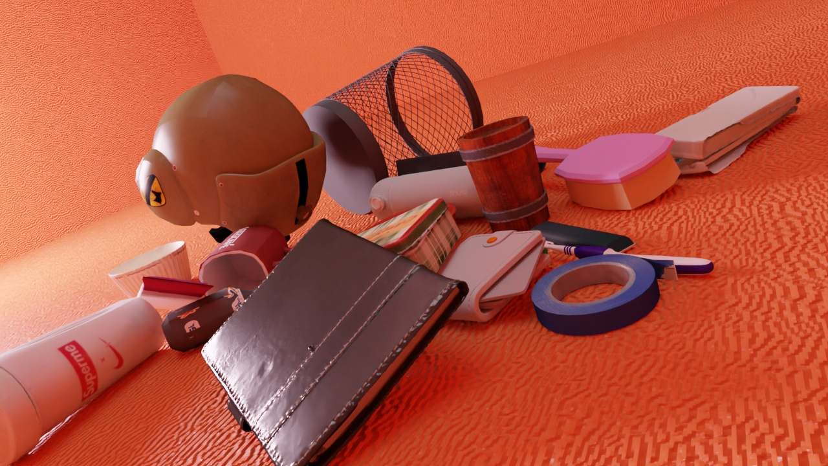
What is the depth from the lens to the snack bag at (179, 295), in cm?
68.7
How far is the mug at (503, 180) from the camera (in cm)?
66.3
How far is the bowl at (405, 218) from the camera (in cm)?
69.4
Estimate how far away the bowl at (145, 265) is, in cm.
90.1
